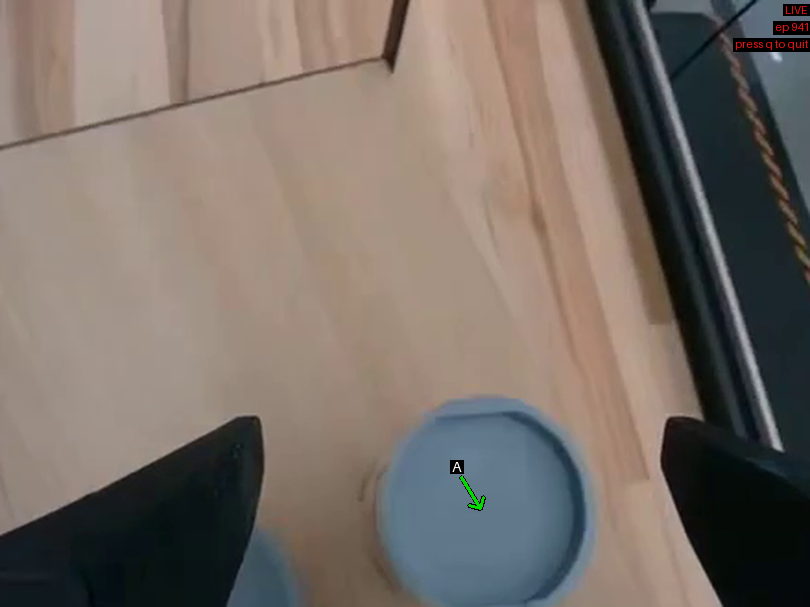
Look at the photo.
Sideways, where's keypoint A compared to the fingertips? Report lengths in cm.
right 0.9 centimetres
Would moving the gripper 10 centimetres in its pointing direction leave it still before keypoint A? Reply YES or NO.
NO
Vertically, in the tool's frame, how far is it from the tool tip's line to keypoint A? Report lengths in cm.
down 5.5 centimetres
